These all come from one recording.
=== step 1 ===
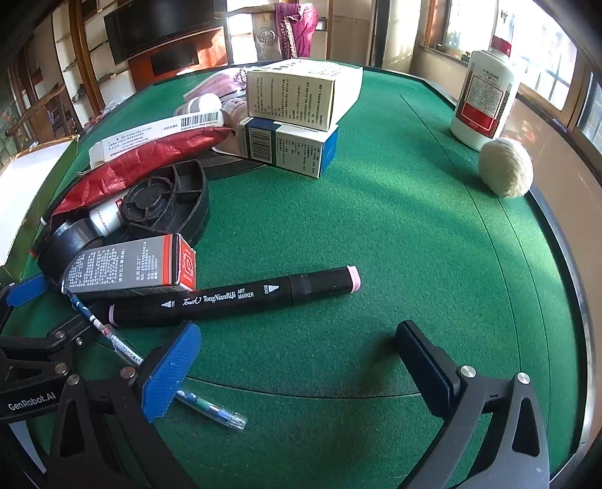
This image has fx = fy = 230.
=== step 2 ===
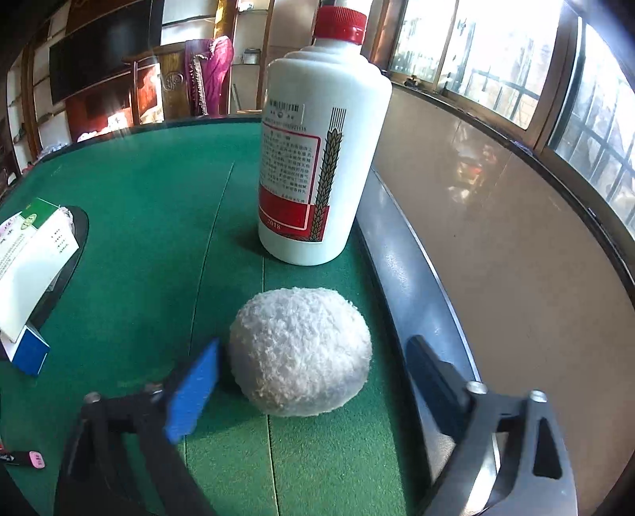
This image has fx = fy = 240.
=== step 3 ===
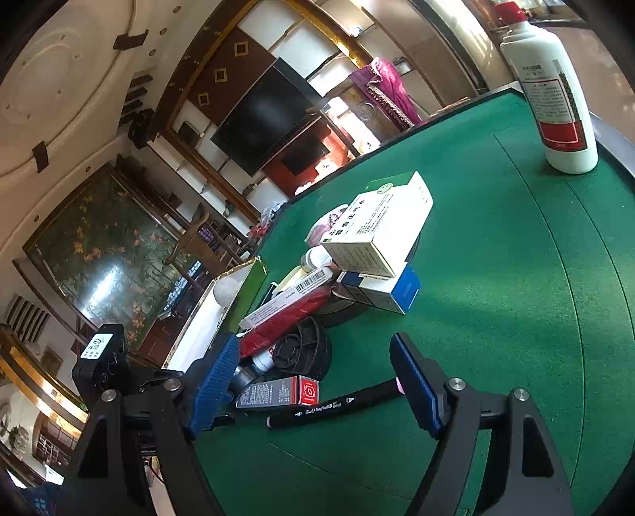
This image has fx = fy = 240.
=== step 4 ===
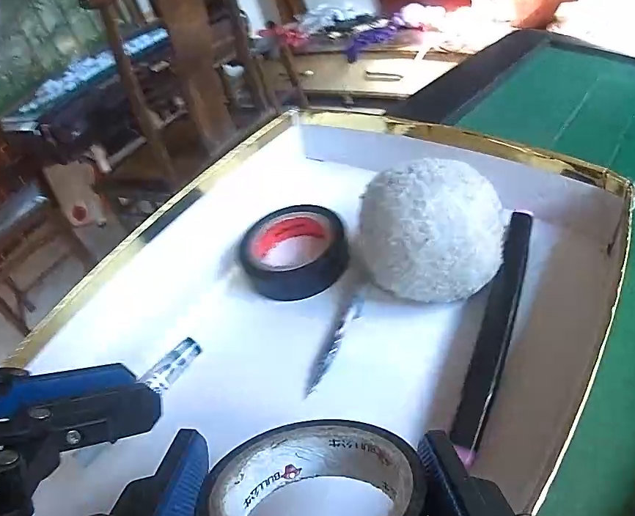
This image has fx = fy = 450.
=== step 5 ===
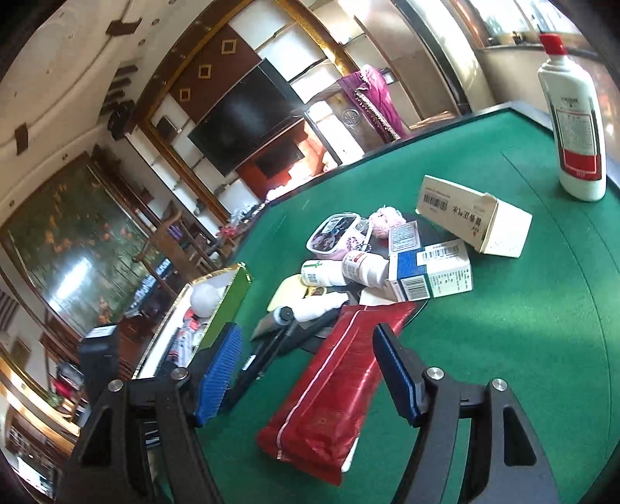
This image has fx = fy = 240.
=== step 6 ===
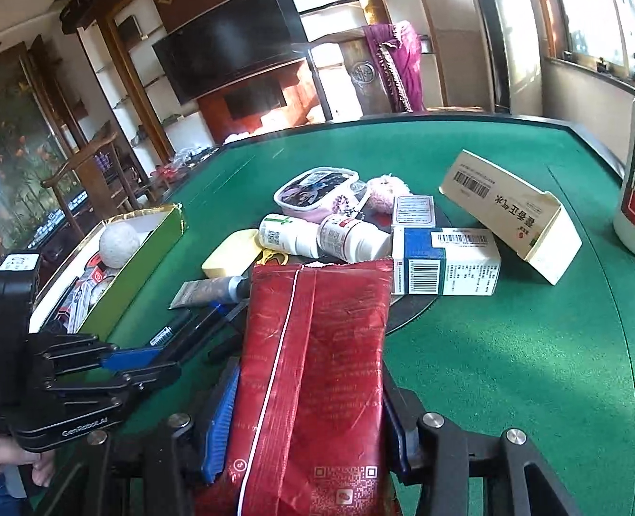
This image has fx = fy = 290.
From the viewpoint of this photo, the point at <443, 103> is 1671 millimetres away.
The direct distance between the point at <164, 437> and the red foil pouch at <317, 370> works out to 55 millimetres.
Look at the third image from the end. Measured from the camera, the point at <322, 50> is 2162 millimetres away.
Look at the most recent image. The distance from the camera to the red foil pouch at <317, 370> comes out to 95 millimetres.
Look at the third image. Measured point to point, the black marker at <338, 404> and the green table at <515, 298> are 156 millimetres apart.
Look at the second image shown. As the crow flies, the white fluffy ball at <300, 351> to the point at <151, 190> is 275 millimetres.
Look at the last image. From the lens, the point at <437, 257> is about 180 millimetres away.
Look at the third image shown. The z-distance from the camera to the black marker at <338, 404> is 170 millimetres.
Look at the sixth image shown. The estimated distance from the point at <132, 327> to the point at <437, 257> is 305 millimetres.
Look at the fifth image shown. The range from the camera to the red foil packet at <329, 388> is 158 millimetres.
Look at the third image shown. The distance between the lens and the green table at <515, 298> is 129 millimetres.
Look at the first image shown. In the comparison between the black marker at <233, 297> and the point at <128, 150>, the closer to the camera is the black marker at <233, 297>.
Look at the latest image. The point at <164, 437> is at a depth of 62 millimetres.
